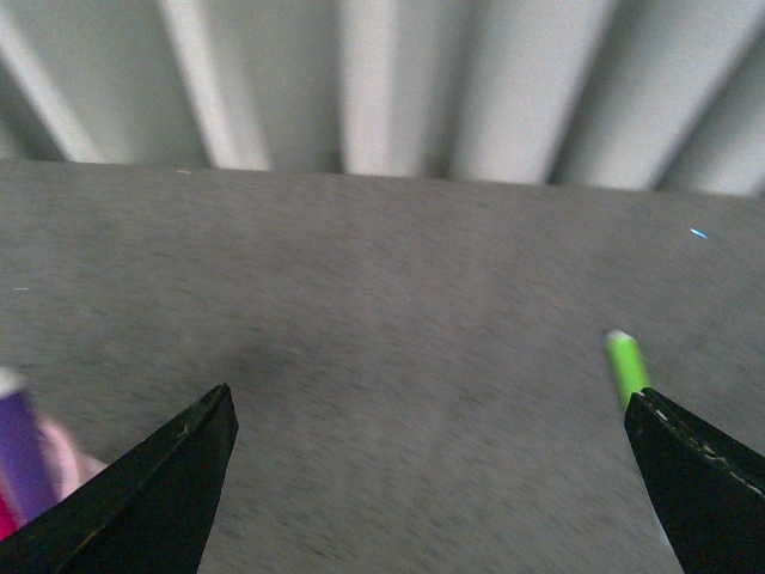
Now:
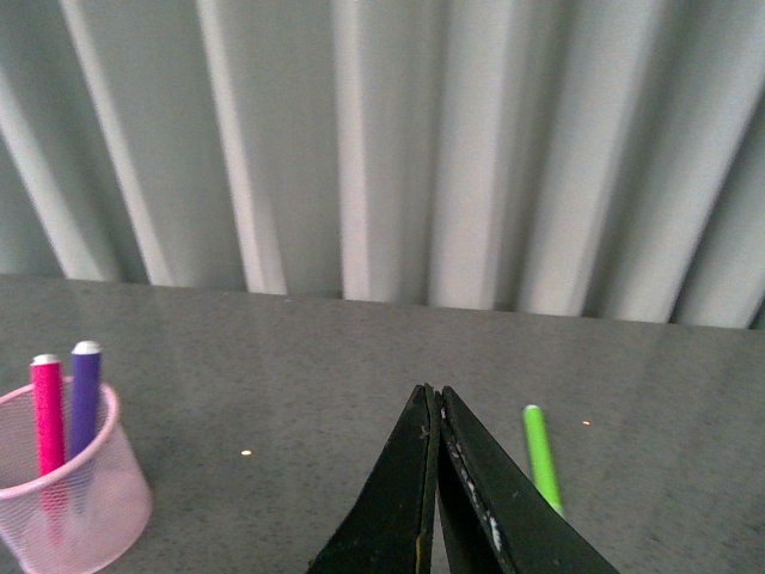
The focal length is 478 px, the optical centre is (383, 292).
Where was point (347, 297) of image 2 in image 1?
[354, 171]
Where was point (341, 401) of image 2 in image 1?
[377, 338]
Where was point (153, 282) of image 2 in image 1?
[74, 159]
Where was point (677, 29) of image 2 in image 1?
out of view
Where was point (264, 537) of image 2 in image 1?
[320, 555]
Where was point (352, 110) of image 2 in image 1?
out of view
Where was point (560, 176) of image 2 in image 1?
out of view
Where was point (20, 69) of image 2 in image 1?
out of view
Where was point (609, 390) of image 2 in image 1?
[703, 299]
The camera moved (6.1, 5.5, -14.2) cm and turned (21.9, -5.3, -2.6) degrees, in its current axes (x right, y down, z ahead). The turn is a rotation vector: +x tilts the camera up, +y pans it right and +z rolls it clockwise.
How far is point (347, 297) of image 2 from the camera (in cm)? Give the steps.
Match in image 1: (354, 171)
Lens distortion: small
Without the rotation = (354, 171) rotated by (-21.9, 5.3, 2.6) degrees = (400, 357)
Shift in y = 357 − 297 = 60 px
Pixels from centre = 357 − 292 = 65 px
Depth = (focal length × move down − pixels from centre × move ahead) ÷ shift = (478 × 5.5 − 65 × (-14.2)) ÷ 60 = (2629 − (-923)) ÷ 60 = 3552 ÷ 60 = 59.2 cm
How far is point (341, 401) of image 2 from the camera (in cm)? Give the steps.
Match in image 1: (377, 338)
Lens distortion: small
Without the rotation = (377, 338) rotated by (-21.9, 5.3, 2.6) degrees = (417, 541)
Shift in y = 541 − 401 = 140 px
Pixels from centre = 541 − 292 = 249 px
Depth = (focal length × move down − pixels from centre × move ahead) ÷ shift = (478 × 5.5 − 249 × (-14.2)) ÷ 140 = (2629 − (-3535.8)) ÷ 140 = 6164.8 ÷ 140 = 44.0 cm
